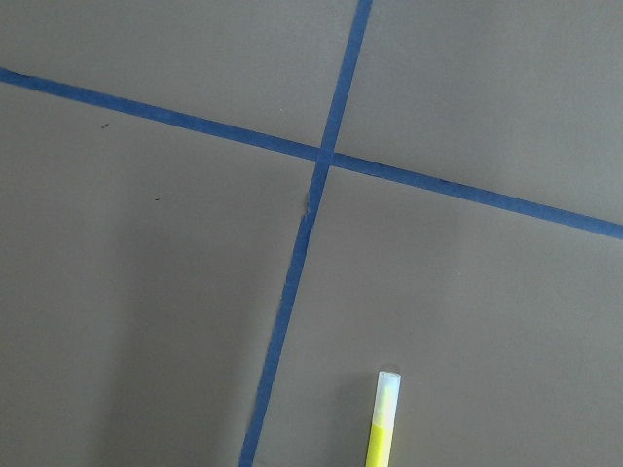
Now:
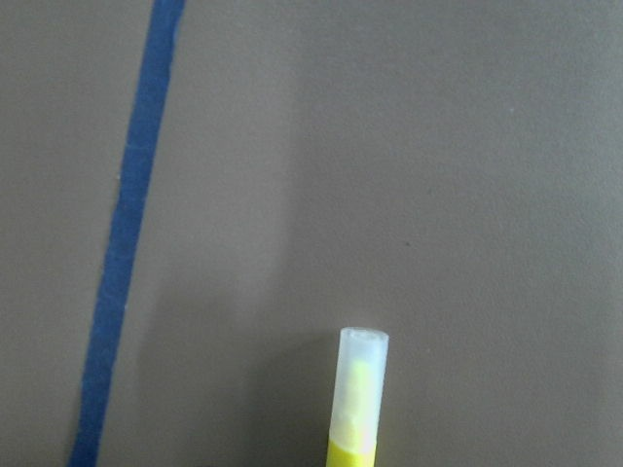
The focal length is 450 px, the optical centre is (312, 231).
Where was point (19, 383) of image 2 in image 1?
[227, 391]
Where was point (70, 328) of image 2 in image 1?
[252, 366]
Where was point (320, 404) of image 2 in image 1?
[367, 407]
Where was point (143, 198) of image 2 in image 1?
[290, 307]
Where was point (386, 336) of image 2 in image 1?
[400, 375]
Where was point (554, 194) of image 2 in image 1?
[479, 311]
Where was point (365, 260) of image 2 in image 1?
[390, 339]
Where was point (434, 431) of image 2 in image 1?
[421, 422]
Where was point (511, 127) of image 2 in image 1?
[459, 280]
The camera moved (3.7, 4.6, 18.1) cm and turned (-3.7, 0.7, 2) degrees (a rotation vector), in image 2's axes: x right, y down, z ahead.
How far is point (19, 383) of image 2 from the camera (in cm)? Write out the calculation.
In image 1: (227, 391)
Lens distortion: small
Corrected for the turn = (227, 391) rotated by (3.7, -0.7, -2) degrees = (228, 362)
Parallax in x = 228 - 19 = 209 px
Pixels from centre = 228 - 312 = -84 px
Depth = (focal length · move right - pixels from centre · move ahead) / parallax = (450 · 3.7 - (-84) · 18.1) / 209 = (1665 - (-1520.4)) / 209 = 3185.4 / 209 = 15.2 cm
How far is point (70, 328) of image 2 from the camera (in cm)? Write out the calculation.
In image 1: (252, 366)
Lens distortion: small
Corrected for the turn = (252, 366) rotated by (3.7, -0.7, -2) degrees = (252, 337)
Parallax in x = 252 - 70 = 182 px
Pixels from centre = 252 - 312 = -60 px
Depth = (focal length · move right - pixels from centre · move ahead) / parallax = (450 · 3.7 - (-60) · 18.1) / 182 = (1665 - (-1086)) / 182 = 2751 / 182 = 15.1 cm
